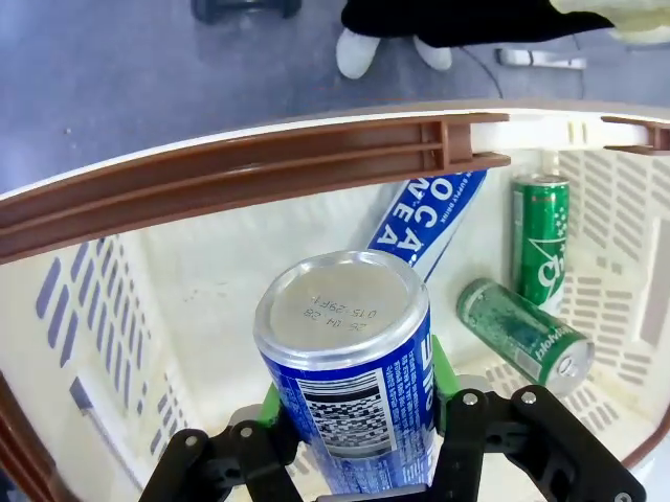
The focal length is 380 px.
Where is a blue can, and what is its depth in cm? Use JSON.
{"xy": [424, 214], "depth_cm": 25.3}
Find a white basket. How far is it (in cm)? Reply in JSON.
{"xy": [106, 403], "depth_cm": 14.0}
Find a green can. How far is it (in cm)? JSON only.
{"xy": [540, 196], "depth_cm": 28.2}
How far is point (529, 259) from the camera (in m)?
0.305
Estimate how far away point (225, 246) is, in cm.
26.9
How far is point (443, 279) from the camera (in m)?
0.328
